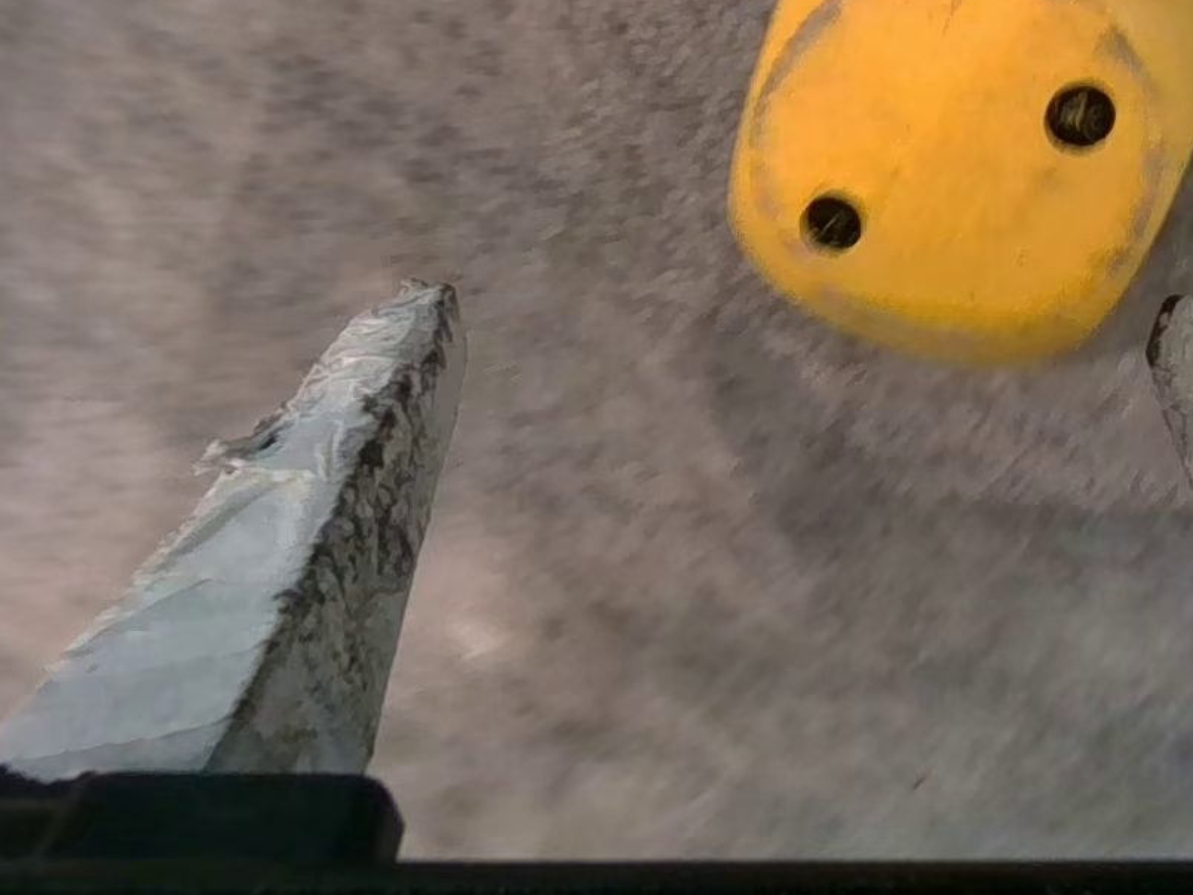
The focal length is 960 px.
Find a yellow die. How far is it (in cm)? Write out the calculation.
Pixel: (984, 74)
Edges: (752, 77), (1169, 205)
Size in pixels = √((1169 − 752)² + (205 − 77)²) = 436 px
Actual size ≈ 5.1 cm
Depth = focal length × actual size / size in pixels = 960 × 5.1 / 436 = 11.2 cm
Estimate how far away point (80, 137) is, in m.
0.20
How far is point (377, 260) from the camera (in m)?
0.19
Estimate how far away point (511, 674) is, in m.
0.23
